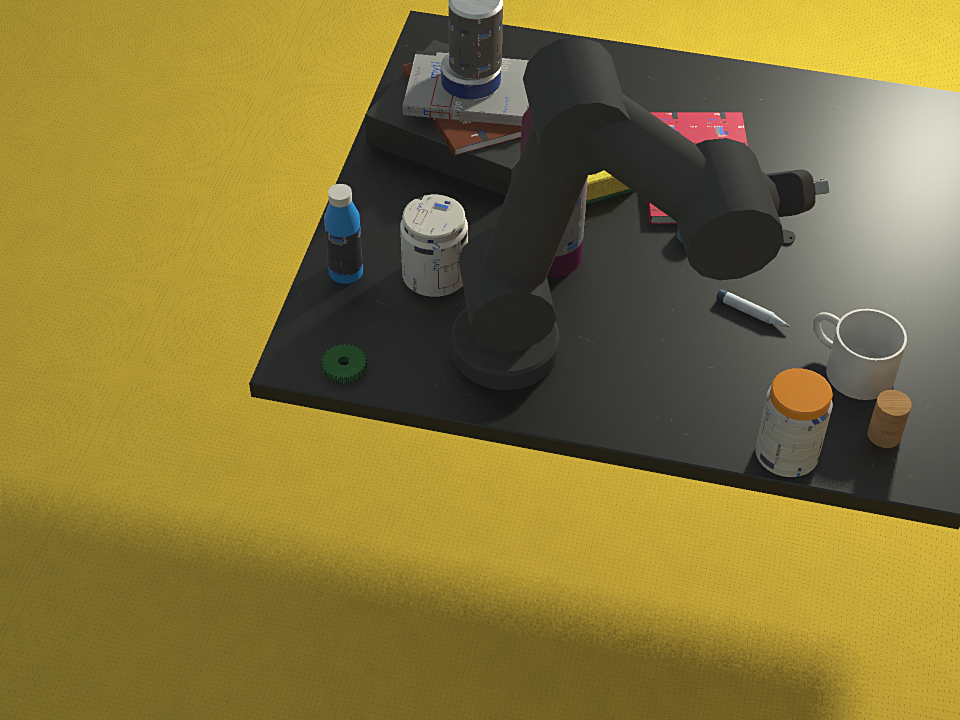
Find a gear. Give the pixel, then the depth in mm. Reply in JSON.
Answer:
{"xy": [347, 370], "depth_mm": 2058}

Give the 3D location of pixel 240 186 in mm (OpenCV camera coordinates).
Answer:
(-491, -356, 3342)

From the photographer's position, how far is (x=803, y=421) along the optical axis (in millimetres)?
1884

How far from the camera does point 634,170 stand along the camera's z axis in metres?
1.75

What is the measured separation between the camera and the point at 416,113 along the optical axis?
2.29 metres

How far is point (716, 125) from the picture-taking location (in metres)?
2.37

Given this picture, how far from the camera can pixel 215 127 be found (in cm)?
346.3

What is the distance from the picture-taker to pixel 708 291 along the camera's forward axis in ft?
7.11

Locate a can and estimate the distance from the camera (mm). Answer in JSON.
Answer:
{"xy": [475, 37], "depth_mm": 2208}

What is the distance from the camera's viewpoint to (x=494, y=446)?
2.90 meters

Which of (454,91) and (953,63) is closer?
(454,91)

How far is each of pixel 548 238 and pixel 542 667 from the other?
94.6 centimetres

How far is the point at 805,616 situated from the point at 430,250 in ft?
3.29

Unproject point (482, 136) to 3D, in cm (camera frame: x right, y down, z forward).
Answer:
(0.3, -31.1, 226.7)

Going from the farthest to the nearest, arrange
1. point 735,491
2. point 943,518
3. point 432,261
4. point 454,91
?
point 735,491 → point 454,91 → point 432,261 → point 943,518

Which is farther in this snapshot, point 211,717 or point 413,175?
point 211,717

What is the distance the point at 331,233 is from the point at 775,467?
63.9 cm

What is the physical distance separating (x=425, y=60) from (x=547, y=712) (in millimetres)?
1019

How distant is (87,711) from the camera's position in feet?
8.35
